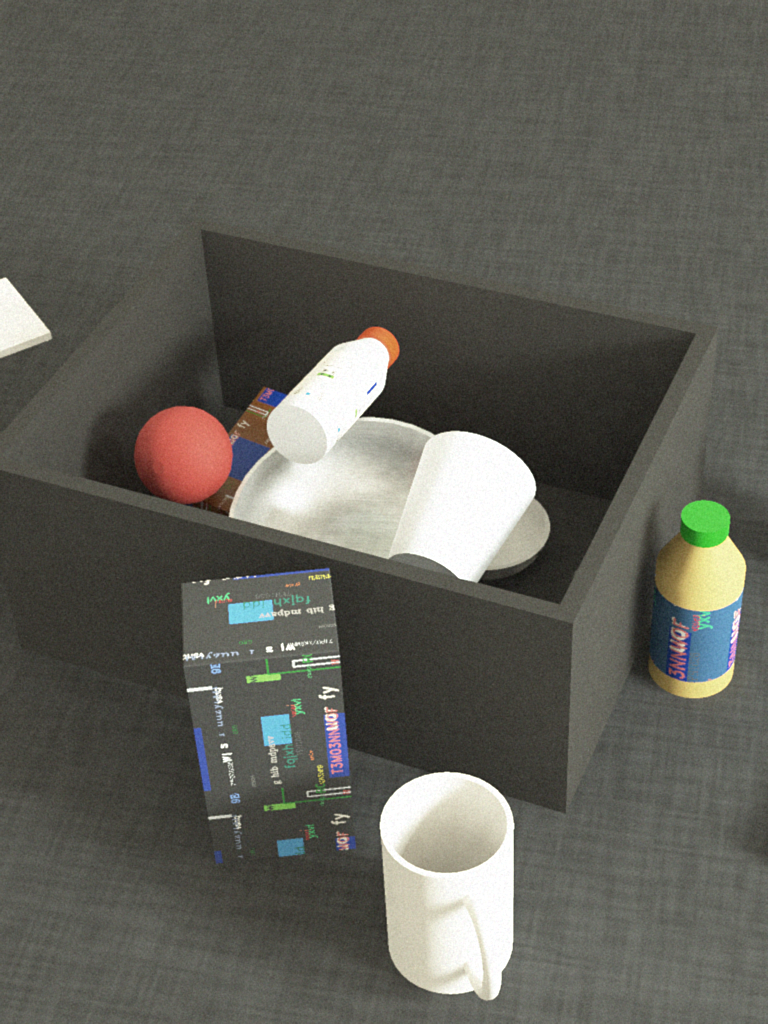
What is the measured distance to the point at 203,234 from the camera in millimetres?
1367

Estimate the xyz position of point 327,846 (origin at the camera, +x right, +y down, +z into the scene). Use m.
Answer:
(-0.035, 0.207, 1.141)

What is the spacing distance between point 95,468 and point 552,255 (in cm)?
51.1

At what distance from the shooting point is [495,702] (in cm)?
111.8

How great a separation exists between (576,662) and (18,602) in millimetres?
401

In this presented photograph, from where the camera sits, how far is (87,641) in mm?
1250

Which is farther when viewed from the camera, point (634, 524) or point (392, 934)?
point (634, 524)

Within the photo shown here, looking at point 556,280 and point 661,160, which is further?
point 661,160

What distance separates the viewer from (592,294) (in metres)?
1.57

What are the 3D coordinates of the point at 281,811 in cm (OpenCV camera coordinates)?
(-6.2, 18.1, 111.5)

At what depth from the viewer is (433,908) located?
39.88 inches

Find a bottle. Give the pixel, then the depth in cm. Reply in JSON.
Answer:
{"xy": [696, 605], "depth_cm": 117.0}

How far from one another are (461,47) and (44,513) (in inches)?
36.26

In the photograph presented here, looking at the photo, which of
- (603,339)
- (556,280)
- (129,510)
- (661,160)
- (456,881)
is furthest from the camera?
(661,160)

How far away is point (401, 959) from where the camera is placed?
106.7 cm

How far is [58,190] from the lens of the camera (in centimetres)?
173.3

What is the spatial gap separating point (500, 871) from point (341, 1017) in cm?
13.6

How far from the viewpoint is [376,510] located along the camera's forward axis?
1276mm
